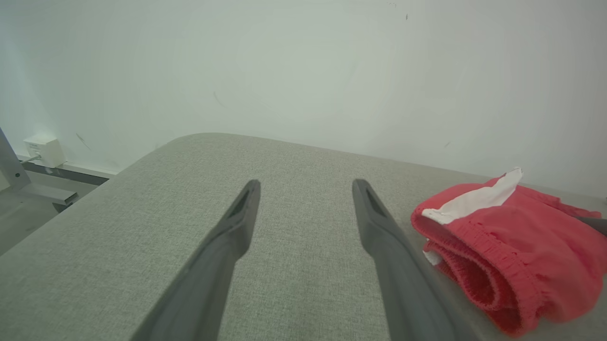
> Depth of the pale wall at (304, 71) from the viewer? No need to be exact. Tell me briefly.
About 20 inches.
> What's the camera's distance to pixel (187, 200)? No need to be exact. Tell me briefly.
11 inches from the camera.
> From the garment at (521, 246), how far is pixel (507, 96)? No need to be exact. Tell me briefly.
About 18 inches, straight-line.
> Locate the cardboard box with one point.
I'd need a view that shows the cardboard box, and this one doesn't.
> please estimate depth for pixel (486, 319)
No need to be exact. Answer in a sentence.
That's 7 inches.
